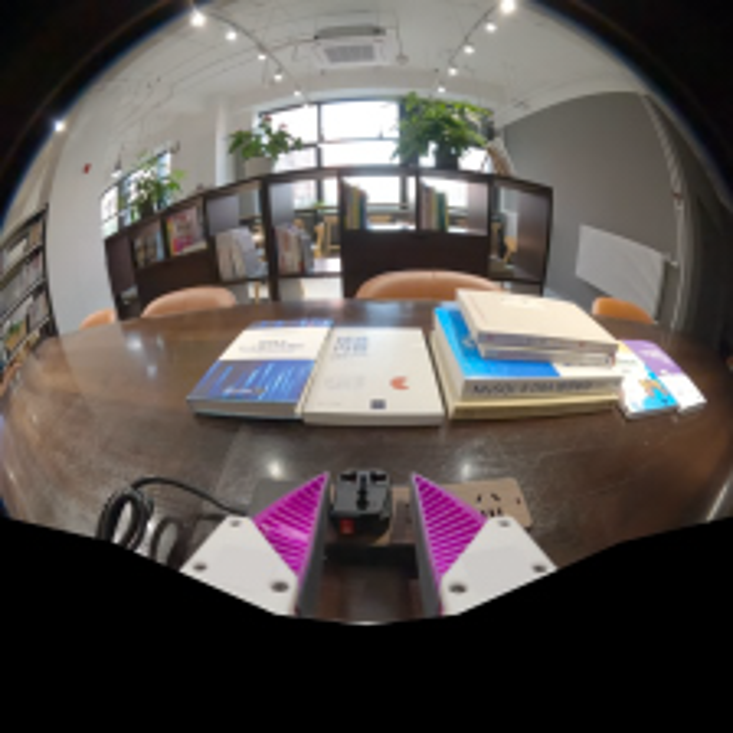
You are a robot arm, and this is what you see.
Find a white book and give the pixel.
(377, 371)
Camera distance of the black charger? A rough figure will do.
That's 17 cm.
Is the spot at pixel (387, 597) at a shallower depth than the spot at pixel (155, 489)? Return a boolean.
true
